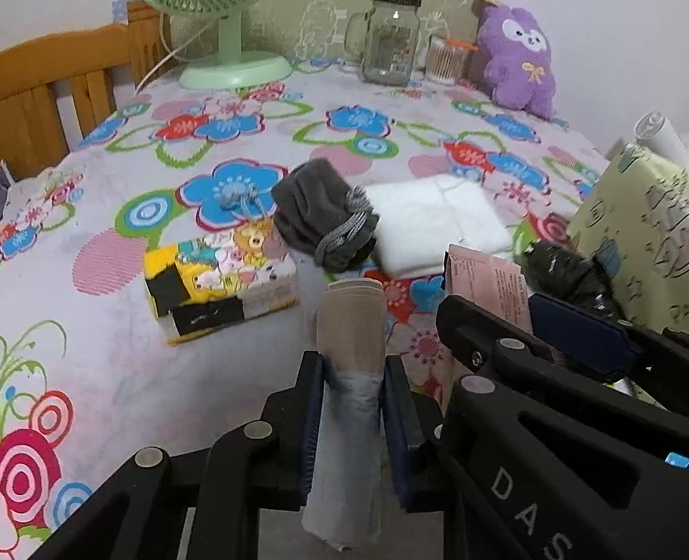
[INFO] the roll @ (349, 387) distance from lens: 10.5 cm
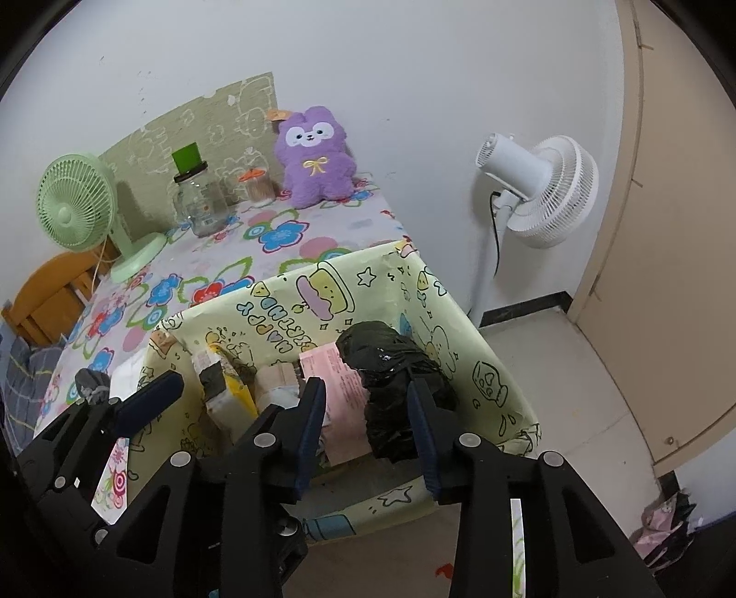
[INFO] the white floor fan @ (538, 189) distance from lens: 47.9 cm
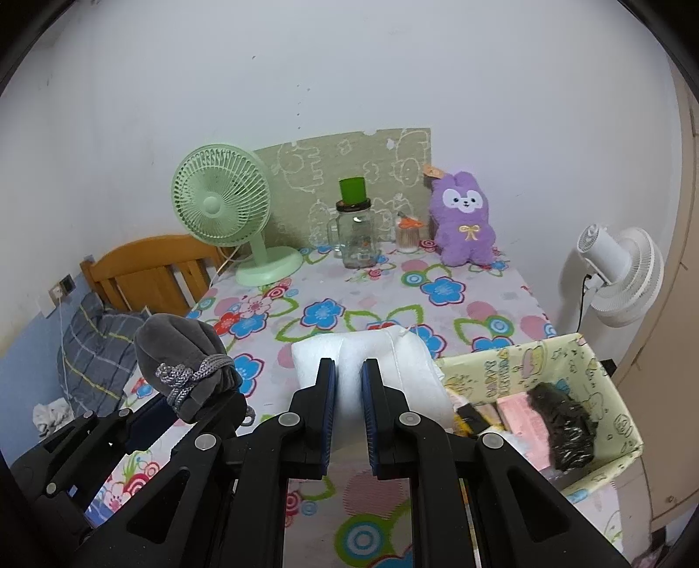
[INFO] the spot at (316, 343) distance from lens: 14.1 cm
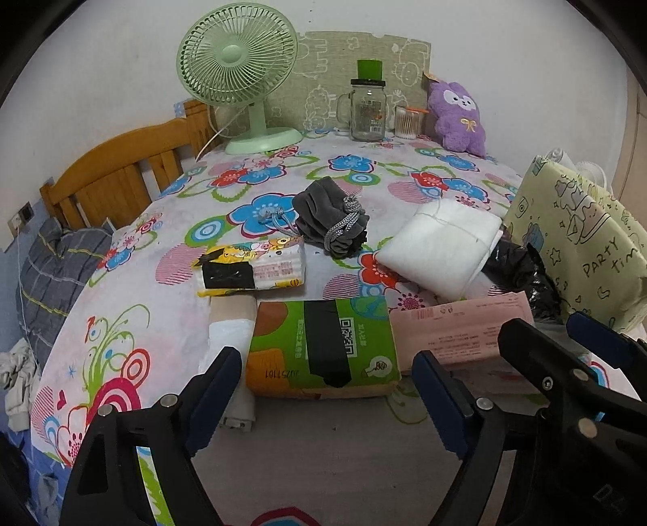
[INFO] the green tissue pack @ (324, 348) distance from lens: 11.4 cm
